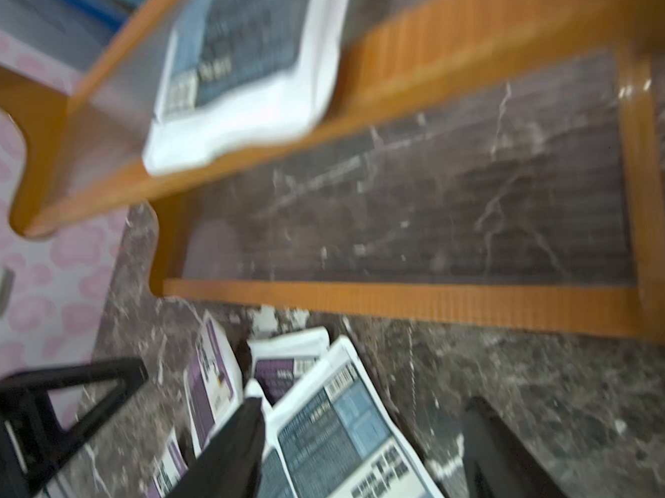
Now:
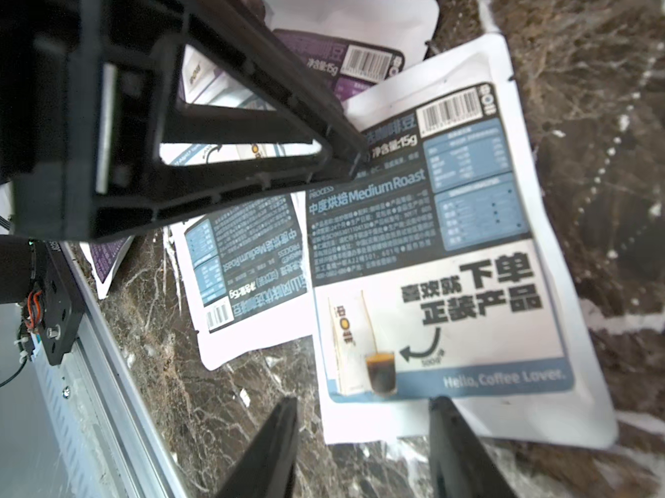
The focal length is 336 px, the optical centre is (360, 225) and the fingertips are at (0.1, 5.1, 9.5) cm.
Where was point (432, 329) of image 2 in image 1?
out of view
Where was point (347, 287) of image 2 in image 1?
out of view
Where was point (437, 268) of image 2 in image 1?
[362, 471]
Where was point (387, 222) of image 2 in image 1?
[330, 456]
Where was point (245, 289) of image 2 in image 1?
out of view
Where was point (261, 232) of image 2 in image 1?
[273, 492]
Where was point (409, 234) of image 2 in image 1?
[347, 460]
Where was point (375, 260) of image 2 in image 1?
[332, 482]
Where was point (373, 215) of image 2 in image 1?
[323, 455]
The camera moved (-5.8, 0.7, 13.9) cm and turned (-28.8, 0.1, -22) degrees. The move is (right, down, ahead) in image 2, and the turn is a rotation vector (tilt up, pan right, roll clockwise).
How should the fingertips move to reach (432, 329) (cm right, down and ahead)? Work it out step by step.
Match in image 1: out of view, so can't triangulate
Depth ≈ 11.9 cm
Right of the camera ≈ 2.5 cm
Down from the camera ≈ 3.4 cm
Offset = (right, down, depth) - fingertips = (2.5, 3.4, 11.9) - (0.1, 5.1, 9.5) = (2.4, -1.7, 2.4) cm
Between the fingers? no
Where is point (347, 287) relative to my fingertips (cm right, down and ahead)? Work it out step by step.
Match in image 1: out of view, so can't triangulate
Depth ≈ 13.5 cm
Right of the camera ≈ -0.5 cm
Down from the camera ≈ 2.3 cm
Offset = (right, down, depth) - fingertips = (-0.5, 2.3, 13.5) - (0.1, 5.1, 9.5) = (-0.6, -2.8, 4.0) cm
Between the fingers? no
